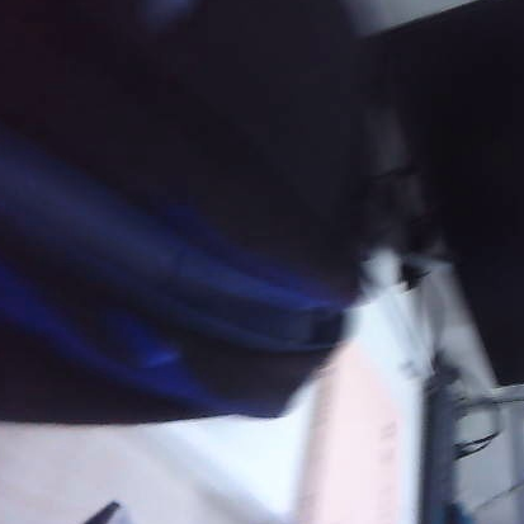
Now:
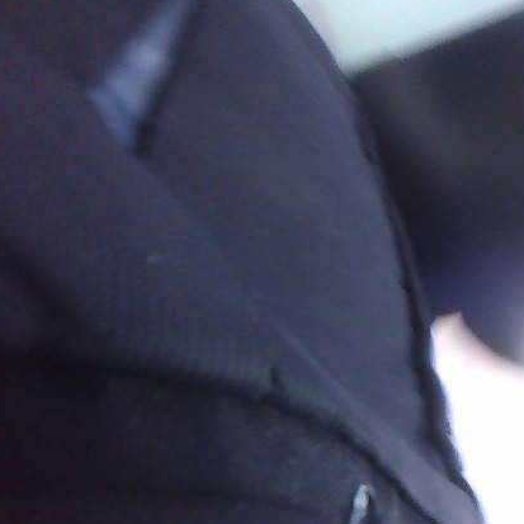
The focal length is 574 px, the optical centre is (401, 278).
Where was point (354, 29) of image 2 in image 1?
hidden
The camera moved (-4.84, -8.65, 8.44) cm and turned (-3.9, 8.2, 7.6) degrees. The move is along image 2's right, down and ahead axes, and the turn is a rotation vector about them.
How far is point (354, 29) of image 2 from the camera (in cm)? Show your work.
In image 1: hidden, so can't triangulate
Depth by eye ≈ 50.3 cm
